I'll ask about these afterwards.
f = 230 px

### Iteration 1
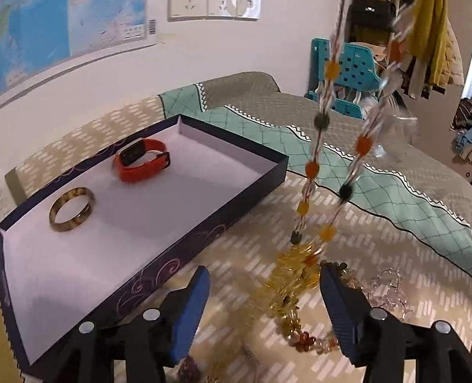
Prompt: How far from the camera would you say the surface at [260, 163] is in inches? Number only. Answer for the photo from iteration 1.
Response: 10.3


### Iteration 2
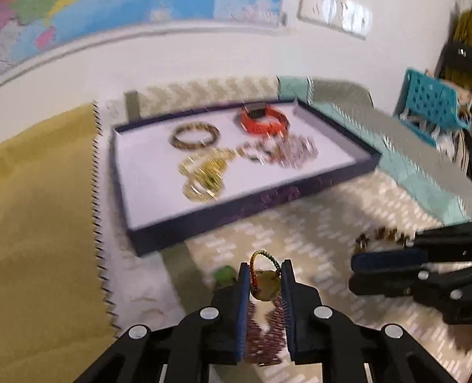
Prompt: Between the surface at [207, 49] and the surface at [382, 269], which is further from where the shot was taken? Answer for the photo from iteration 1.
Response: surface at [207, 49]

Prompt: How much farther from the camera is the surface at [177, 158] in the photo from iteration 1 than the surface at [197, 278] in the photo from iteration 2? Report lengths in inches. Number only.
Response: 5.1

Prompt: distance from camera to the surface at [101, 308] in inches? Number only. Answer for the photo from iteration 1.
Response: 4.5

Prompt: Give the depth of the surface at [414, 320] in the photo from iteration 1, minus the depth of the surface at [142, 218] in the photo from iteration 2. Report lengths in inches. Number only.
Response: -3.0

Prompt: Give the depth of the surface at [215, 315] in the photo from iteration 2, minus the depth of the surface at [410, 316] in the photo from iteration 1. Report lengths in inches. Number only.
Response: -1.9

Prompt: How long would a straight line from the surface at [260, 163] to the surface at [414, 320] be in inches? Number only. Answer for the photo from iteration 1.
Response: 8.7

